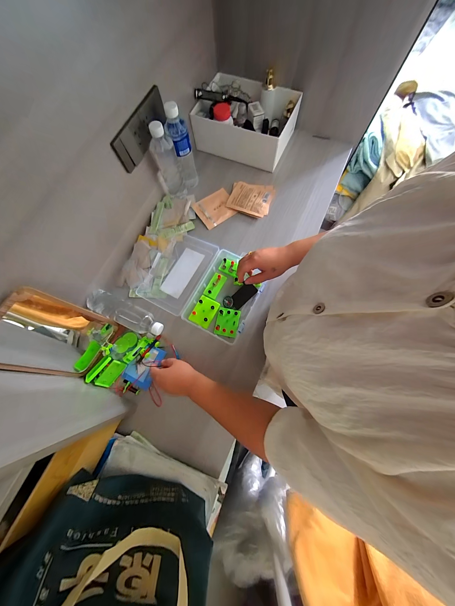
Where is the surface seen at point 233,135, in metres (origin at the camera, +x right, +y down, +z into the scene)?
(0.016, -0.514, 0.636)

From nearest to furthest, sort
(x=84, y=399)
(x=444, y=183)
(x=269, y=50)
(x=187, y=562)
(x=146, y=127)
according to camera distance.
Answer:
(x=444, y=183)
(x=187, y=562)
(x=84, y=399)
(x=146, y=127)
(x=269, y=50)

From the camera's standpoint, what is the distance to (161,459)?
482 millimetres

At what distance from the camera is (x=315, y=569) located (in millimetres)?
452

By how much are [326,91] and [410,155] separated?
383mm

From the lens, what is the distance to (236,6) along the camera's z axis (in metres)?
0.623

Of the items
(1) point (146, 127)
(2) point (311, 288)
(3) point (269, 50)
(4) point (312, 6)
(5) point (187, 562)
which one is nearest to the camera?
(2) point (311, 288)

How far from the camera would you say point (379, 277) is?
20.8 cm

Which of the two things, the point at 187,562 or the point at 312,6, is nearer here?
the point at 187,562

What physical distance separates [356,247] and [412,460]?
0.200 meters

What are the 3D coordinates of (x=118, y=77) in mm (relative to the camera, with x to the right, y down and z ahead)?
(-218, -450, 412)

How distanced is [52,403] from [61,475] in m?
0.128

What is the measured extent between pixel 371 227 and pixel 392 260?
0.190 feet

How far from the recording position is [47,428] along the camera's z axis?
318 millimetres

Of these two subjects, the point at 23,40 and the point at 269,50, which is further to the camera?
the point at 269,50

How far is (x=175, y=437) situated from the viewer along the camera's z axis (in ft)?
1.659

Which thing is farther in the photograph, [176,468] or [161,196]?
[161,196]

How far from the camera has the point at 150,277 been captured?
613 millimetres

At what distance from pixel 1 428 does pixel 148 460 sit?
0.297 meters

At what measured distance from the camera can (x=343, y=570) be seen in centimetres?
44.9

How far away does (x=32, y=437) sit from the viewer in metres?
0.286

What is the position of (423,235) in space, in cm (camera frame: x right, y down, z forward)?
(17.7, -6.2, 18.8)

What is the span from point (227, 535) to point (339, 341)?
76.1cm
